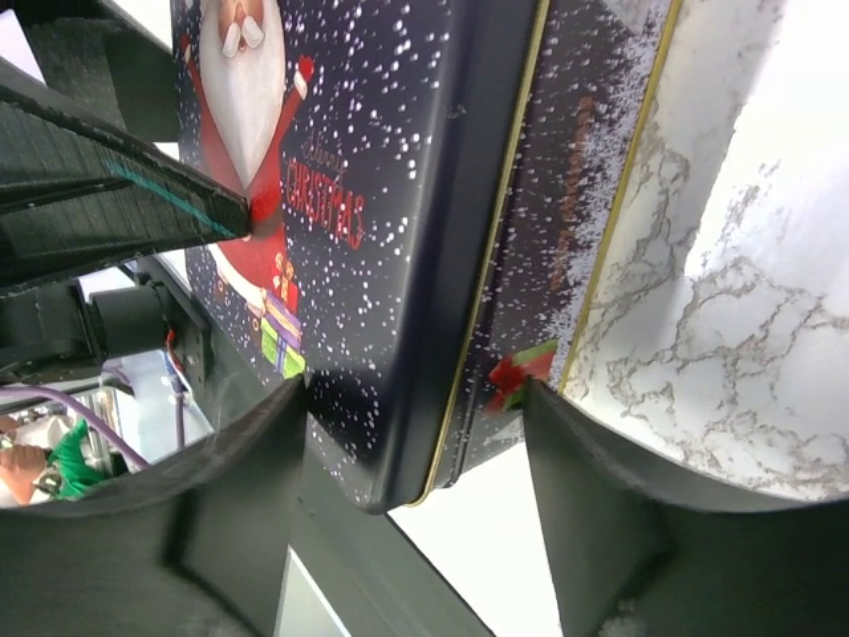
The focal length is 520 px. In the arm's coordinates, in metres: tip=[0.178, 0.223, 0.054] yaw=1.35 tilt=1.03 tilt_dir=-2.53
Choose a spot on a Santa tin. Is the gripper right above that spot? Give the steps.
Santa tin: at (426, 153)
Going straight down, the gripper lands at: (415, 391)
Offset right in the image ≈ 0.033 m
Offset up in the image ≈ 0.064 m
Image right, in the arm's axes = (cos(yaw), sin(yaw)) = (cos(1.35), sin(1.35)) = (0.219, 0.976)
Image up, in the arm's axes = (-sin(yaw), cos(yaw)) = (-0.976, 0.219)
Move = offset right × image right + offset up × image up = 0.033 × (0.219, 0.976) + 0.064 × (-0.976, 0.219) = (-0.055, 0.046) m
Goal = tip + move = (0.178, 0.223) + (-0.055, 0.046) = (0.123, 0.269) m
Length of the move = √((-0.055)² + 0.046²) = 0.072 m
Lined up (within 0.02 m)? 0.072 ≥ 0.02, so no
